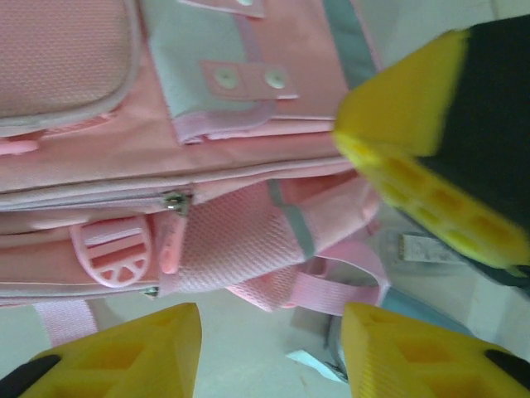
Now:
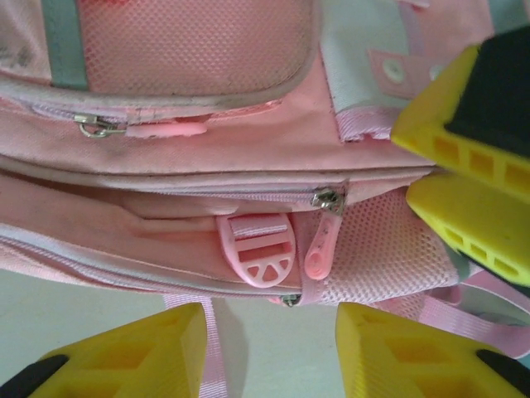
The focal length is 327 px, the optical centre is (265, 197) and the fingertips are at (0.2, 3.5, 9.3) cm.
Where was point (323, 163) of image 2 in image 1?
[165, 167]
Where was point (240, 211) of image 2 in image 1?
[94, 219]
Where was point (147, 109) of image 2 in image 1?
out of view
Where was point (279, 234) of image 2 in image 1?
[132, 237]
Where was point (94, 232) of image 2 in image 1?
out of view
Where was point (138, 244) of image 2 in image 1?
out of view
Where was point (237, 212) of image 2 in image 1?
[90, 220]
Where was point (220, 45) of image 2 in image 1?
[34, 66]
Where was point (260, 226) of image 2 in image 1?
[112, 232]
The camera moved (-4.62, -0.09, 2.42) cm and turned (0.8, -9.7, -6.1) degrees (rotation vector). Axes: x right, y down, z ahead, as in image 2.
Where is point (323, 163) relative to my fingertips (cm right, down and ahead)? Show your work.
Match in image 1: (165, 167)
Lens distortion: small
Without the rotation = (165, 167) rotated by (-0.8, 9.7, 6.1) degrees = (226, 165)
Shift in x = 226 - 323 = -97 px
Pixels from centre = 226 - 265 = -39 px
Depth = (focal length * move right - pixels from centre * move ahead) / shift = (327 * (-4.62) - (-39) * 2.42) / (-97) = (-1510.74 - (-94.38)) / (-97) = -1416.36 / (-97) = 14.6 cm
Right of the camera = (x - centre x) * depth / focal length = (323 - 265) * 14.6 / 327 = 2.6 cm
Down from the camera = (y - centre y) * depth / focal length = (163 - 197) * 14.6 / 327 = -1.5 cm
From the fingertips = (right, down, depth) - fingertips = (2.6, -1.5, 14.6) - (0.2, 3.5, 9.3) = (2.4, -5.0, 5.3) cm
Between the fingers? no
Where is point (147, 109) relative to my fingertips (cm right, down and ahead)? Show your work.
Match in image 1: out of view, so can't triangulate
Estimated depth ~ 10.9 cm
Right of the camera = (x - centre x) * depth / focal length = (147 - 265) * 10.9 / 327 = -3.9 cm
Down from the camera = (y - centre y) * depth / focal length = (109 - 197) * 10.9 / 327 = -2.9 cm
From the fingertips = (right, down, depth) - fingertips = (-3.9, -2.9, 10.9) - (0.2, 3.5, 9.3) = (-4.1, -6.4, 1.6) cm
Between the fingers? no
